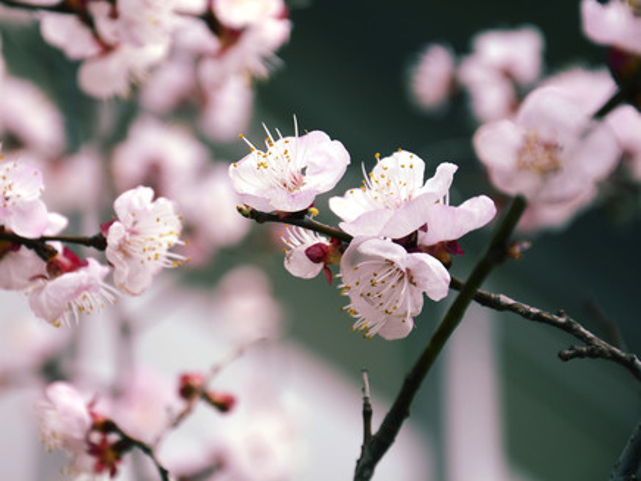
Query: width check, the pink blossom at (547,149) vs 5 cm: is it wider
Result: no
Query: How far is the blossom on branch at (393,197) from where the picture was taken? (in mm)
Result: 232 mm from the camera.
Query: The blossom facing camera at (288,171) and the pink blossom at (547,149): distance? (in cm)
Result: It's about 5.3 cm.
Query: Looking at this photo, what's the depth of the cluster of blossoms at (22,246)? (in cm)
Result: Roughly 24.8 cm from the viewpoint.
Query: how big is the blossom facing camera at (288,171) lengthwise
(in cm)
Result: 2.4 cm.
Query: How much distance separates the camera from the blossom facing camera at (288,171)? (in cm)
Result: 23.3 cm or so.
